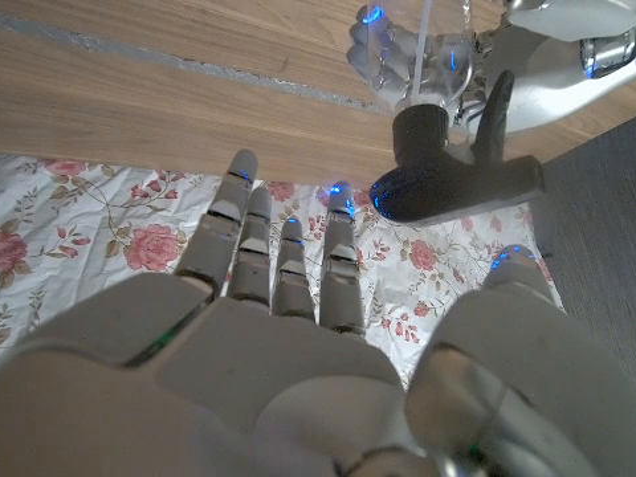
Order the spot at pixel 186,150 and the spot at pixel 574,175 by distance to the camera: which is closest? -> spot at pixel 186,150
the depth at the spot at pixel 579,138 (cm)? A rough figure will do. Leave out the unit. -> 61
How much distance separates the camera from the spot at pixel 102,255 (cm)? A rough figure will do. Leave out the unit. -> 52
